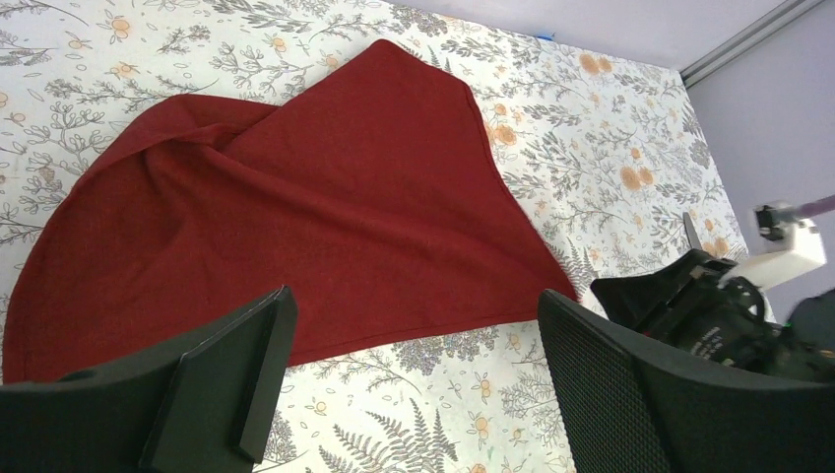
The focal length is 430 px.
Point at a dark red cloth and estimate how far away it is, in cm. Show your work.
Location: (332, 194)
Endpoints: (27, 261), (496, 172)
Apparent size = √((496 - 27)² + (261 - 172)²) = 477 px
Actual size ≈ 43.5 cm
Distance from the camera = focal length × actual size / apparent size = 430 × 43.5 / 477 = 39.2 cm
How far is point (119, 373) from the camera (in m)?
0.073
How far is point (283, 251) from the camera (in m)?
0.376
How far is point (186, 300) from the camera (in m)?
0.331
